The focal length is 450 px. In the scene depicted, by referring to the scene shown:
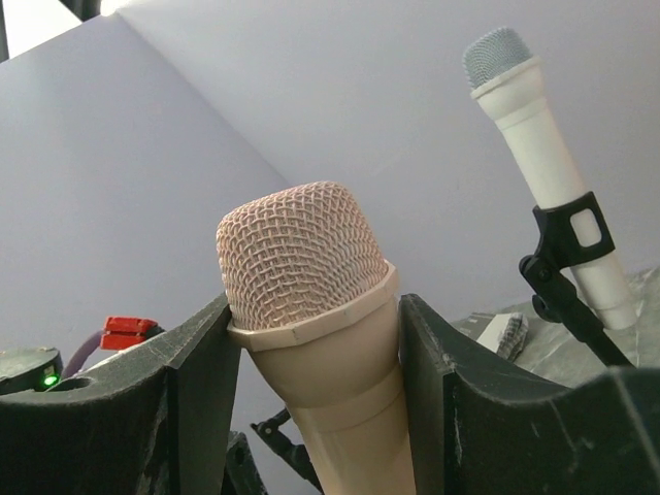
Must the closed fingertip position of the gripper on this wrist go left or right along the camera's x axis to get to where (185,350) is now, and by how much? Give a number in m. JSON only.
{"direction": "left", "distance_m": 0.030}

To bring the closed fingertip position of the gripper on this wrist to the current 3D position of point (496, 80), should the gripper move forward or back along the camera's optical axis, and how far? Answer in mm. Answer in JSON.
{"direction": "forward", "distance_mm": 146}

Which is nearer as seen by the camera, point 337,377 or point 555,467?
point 555,467

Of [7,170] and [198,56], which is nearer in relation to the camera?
[7,170]

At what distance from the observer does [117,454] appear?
0.065 m

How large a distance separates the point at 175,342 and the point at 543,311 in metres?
0.315

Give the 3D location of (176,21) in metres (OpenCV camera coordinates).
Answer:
(-0.260, -0.385, 0.763)

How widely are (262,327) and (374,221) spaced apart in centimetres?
68.3

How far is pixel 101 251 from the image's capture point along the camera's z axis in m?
0.709

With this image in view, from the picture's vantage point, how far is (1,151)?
2.260 feet

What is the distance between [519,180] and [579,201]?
0.264m

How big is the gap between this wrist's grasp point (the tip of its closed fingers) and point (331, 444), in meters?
0.044

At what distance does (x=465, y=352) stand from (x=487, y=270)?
64.8cm

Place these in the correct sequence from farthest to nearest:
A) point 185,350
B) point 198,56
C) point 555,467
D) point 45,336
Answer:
point 198,56, point 45,336, point 185,350, point 555,467

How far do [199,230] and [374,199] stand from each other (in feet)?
1.016

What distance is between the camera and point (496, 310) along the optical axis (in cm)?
64.7

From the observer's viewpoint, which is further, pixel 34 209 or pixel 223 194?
pixel 223 194

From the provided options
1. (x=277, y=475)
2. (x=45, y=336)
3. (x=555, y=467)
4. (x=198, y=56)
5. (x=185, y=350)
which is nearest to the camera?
(x=555, y=467)

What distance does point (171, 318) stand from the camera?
2.378ft

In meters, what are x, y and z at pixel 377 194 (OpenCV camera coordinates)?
(0.080, -0.088, 0.740)

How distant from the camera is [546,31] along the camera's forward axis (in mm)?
434

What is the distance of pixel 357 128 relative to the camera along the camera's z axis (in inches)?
26.40

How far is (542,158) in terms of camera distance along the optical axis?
1.005ft

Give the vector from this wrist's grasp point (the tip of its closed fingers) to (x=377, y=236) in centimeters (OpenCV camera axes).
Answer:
(8.8, -3.8, 66.1)

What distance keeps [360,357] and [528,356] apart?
1.548 ft

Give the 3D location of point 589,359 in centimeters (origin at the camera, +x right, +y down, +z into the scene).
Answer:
(26.0, 11.2, 43.8)

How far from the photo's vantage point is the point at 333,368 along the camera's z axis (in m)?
0.111
